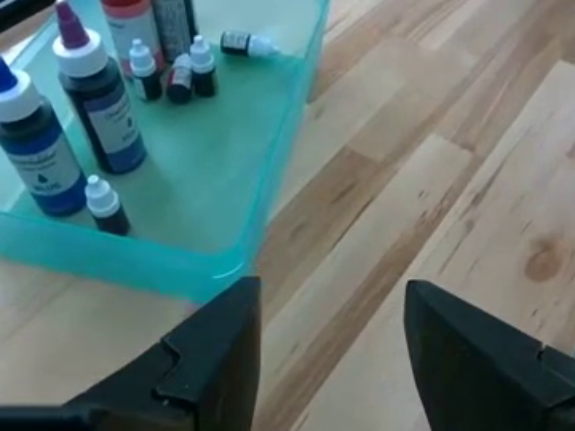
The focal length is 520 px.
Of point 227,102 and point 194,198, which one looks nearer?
point 194,198

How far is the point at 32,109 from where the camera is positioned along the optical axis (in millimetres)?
273

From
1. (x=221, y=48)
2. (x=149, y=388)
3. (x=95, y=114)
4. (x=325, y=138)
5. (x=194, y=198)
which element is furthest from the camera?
(x=221, y=48)

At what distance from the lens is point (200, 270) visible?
0.26 metres

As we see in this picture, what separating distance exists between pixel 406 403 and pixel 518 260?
119 millimetres

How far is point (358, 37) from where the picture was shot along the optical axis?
17.61 inches

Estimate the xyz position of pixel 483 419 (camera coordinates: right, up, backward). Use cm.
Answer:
(2.8, -2.9, -7.3)

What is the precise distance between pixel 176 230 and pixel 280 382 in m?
0.12

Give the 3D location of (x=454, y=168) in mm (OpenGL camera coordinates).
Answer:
(118, 33, -363)

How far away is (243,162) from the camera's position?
0.36 meters

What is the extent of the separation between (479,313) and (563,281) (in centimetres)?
26.4

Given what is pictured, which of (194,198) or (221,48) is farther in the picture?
(221,48)

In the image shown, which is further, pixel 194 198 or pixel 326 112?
pixel 326 112

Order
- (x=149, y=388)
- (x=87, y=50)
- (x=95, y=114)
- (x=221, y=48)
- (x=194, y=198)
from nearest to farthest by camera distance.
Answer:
(x=149, y=388)
(x=87, y=50)
(x=95, y=114)
(x=194, y=198)
(x=221, y=48)

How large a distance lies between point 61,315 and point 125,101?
5.21 inches

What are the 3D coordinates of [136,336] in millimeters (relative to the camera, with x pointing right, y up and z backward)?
(-84, -67, -289)

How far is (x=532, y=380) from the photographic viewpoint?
2.54 inches

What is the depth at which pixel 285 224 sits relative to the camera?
1.096 feet

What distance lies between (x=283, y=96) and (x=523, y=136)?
7.20 inches

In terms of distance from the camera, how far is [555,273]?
31.5cm

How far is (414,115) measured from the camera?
39.3cm

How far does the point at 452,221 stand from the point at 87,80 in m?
0.24

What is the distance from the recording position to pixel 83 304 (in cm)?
30.0
